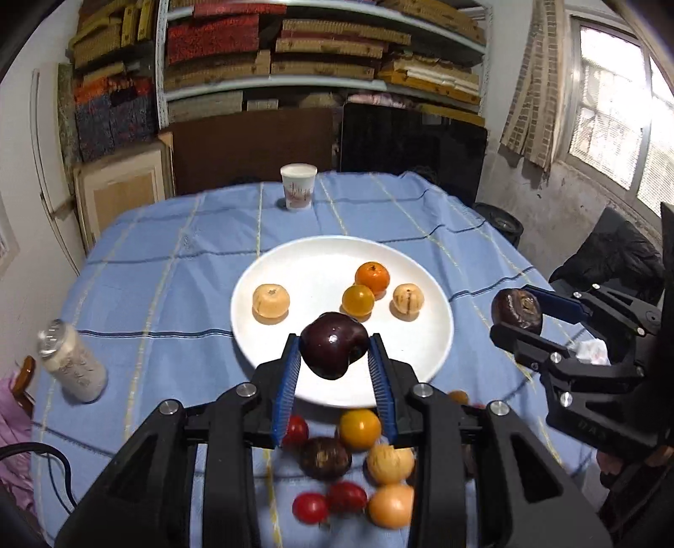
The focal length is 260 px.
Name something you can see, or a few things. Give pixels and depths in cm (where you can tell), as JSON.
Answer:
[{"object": "drink can", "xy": [71, 364]}, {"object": "dark purple fruit", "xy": [332, 350], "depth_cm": 10.6}, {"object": "white plate", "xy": [303, 261], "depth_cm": 36.4}, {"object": "crumpled tissue", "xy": [590, 352]}, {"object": "paper cup", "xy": [298, 186], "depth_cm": 47.9}]

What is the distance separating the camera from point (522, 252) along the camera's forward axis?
4.401ft

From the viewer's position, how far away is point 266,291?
28.1 centimetres

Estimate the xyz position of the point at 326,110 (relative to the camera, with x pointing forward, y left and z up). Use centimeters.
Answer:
(111.6, 3.4, 84.8)

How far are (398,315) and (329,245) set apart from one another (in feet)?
0.475

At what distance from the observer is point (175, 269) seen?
0.362 meters

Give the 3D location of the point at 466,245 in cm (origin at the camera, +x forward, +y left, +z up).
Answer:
(46.2, -26.4, 6.5)

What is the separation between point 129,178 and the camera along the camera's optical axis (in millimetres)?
916

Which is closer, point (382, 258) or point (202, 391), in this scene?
point (202, 391)

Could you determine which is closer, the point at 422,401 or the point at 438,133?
the point at 422,401

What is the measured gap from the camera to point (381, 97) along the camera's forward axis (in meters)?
1.164

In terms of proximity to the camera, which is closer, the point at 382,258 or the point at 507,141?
the point at 382,258

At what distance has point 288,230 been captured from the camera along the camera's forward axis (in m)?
0.465

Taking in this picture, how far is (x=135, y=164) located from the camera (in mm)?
910

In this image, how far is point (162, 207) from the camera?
1.703ft

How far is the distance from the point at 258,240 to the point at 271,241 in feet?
0.080

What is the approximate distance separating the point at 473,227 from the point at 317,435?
0.518 meters

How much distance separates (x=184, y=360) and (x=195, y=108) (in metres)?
1.282
